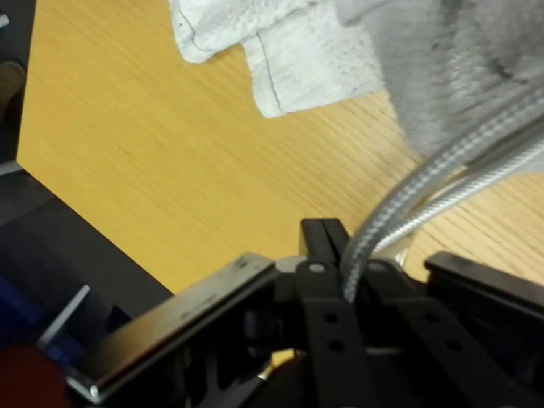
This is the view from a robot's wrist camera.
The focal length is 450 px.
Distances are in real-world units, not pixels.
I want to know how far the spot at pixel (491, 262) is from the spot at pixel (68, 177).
0.326 m
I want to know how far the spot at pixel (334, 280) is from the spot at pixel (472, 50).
0.105 m
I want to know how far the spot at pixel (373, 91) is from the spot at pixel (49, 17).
0.230 m
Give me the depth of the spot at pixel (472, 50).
0.168 m
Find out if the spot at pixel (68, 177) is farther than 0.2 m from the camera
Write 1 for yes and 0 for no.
1
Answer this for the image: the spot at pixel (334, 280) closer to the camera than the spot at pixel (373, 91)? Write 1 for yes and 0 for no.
1
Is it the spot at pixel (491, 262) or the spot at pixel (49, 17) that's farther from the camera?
The spot at pixel (49, 17)
